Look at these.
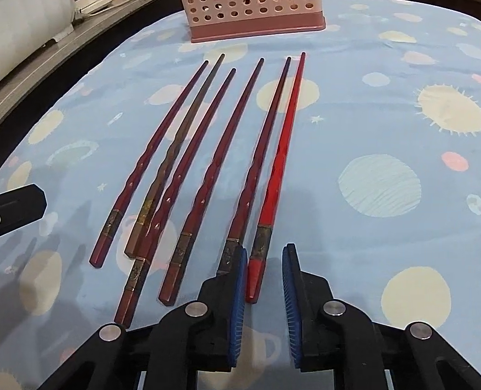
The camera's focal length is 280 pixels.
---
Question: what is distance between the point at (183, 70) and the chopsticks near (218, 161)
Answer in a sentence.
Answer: The distance of the point at (183, 70) from the chopsticks near (218, 161) is about 16.4 centimetres.

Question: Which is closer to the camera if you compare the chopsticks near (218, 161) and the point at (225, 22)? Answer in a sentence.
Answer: In the comparison between the chopsticks near (218, 161) and the point at (225, 22), the closer to the camera is the chopsticks near (218, 161).

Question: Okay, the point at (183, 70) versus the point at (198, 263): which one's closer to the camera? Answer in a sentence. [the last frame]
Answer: Between the point at (183, 70) and the point at (198, 263), the one more in the foreground is the point at (198, 263).

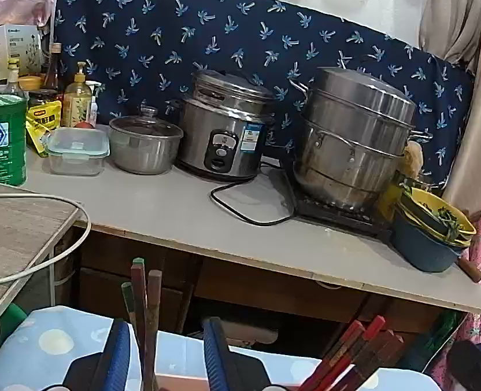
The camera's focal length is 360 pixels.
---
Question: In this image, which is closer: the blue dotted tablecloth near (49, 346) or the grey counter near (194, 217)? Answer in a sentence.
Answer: Depth-wise, of the blue dotted tablecloth near (49, 346) and the grey counter near (194, 217), the nearer is the blue dotted tablecloth.

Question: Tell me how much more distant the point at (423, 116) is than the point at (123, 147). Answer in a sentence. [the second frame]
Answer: How much farther the point at (423, 116) is than the point at (123, 147) from the camera: 26.5 centimetres.

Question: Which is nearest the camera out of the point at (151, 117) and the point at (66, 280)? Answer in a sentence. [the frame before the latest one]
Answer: Depth-wise, of the point at (151, 117) and the point at (66, 280), the nearer is the point at (66, 280).

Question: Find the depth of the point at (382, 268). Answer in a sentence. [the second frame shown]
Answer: The distance from the camera to the point at (382, 268) is 75.6 centimetres.

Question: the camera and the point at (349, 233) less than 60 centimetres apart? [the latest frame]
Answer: no

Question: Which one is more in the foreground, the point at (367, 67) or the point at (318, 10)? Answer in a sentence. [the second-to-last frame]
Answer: Of the point at (367, 67) and the point at (318, 10), the shallower in depth is the point at (367, 67).

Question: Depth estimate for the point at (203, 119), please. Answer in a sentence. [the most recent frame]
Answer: The camera sees the point at (203, 119) at a depth of 86.4 centimetres.

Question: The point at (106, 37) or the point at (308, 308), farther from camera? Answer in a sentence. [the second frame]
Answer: Comparing how far the point at (106, 37) and the point at (308, 308) are from the camera, the farther is the point at (106, 37).

